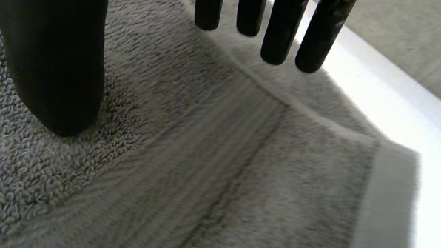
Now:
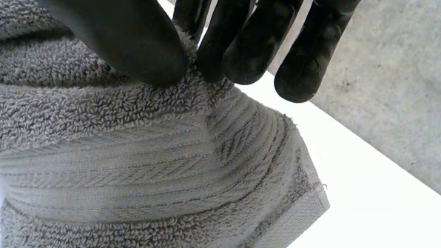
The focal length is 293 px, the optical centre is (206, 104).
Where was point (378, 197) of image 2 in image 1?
out of view
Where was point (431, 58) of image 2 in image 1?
out of view
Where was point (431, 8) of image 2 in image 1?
out of view
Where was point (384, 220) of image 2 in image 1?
out of view
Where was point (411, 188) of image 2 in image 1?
out of view
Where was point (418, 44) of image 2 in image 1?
out of view
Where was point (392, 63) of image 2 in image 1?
out of view
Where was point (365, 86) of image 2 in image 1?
out of view
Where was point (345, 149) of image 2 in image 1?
out of view
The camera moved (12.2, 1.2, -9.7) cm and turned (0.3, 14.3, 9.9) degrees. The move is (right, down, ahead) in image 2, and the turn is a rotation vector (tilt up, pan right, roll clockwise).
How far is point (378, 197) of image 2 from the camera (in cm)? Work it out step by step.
Match in image 1: out of view, so can't triangulate
Depth ≈ 45.0 cm
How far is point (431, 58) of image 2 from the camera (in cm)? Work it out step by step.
Match in image 1: out of view, so can't triangulate
Depth ≈ 51.8 cm
